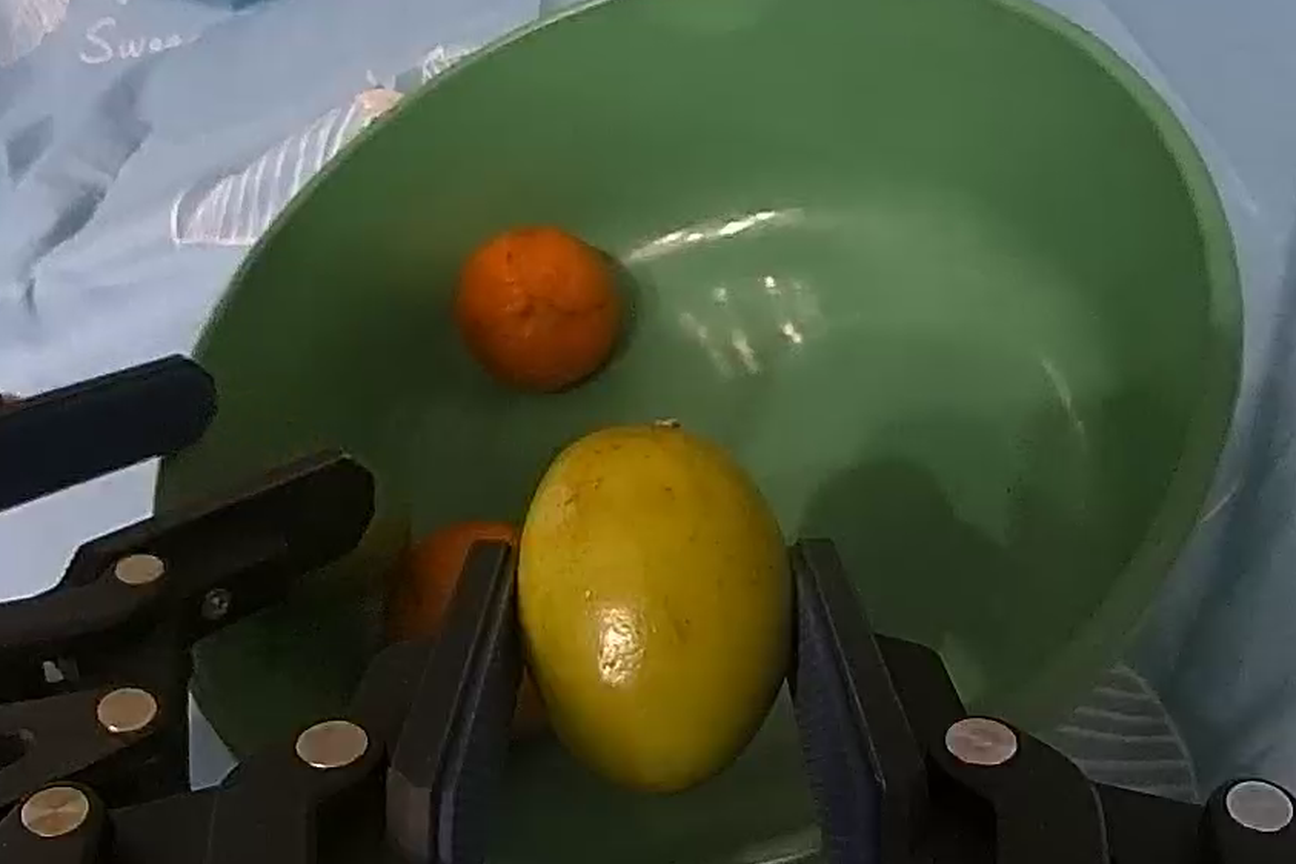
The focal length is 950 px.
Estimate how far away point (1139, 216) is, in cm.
15.9
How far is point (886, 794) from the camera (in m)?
0.07
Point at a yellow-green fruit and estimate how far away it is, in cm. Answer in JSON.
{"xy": [655, 560], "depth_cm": 10.2}
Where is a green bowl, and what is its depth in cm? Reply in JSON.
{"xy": [920, 248], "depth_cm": 23.1}
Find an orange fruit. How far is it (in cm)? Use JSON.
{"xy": [535, 297], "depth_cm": 23.4}
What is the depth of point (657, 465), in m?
0.11
